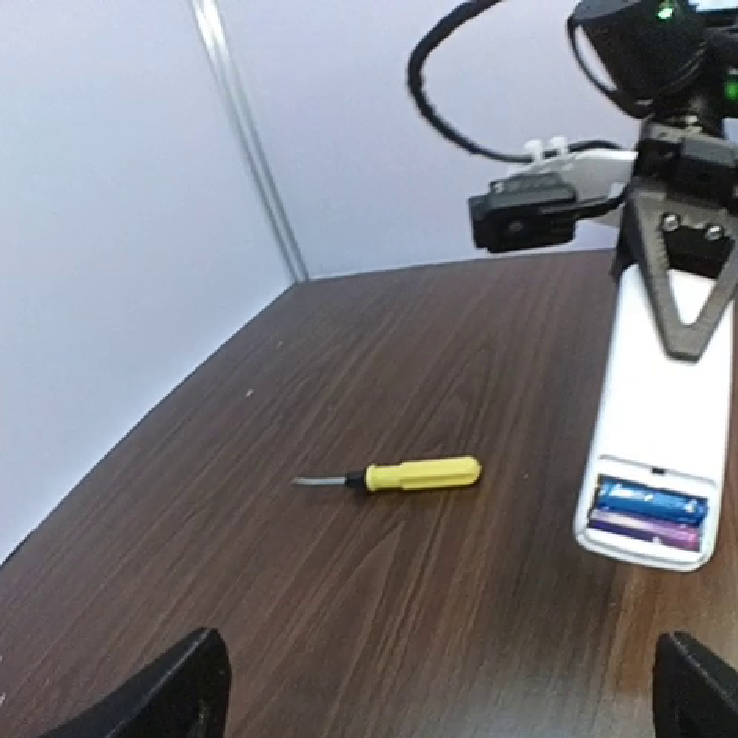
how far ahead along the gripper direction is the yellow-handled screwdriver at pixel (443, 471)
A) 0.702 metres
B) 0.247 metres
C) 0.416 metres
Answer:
B
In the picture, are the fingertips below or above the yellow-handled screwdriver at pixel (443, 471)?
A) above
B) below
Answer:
B
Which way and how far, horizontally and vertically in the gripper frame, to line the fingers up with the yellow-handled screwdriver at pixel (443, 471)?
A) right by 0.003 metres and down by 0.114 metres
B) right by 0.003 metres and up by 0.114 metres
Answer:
A
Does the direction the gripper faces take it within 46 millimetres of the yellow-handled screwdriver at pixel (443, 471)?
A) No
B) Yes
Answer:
A
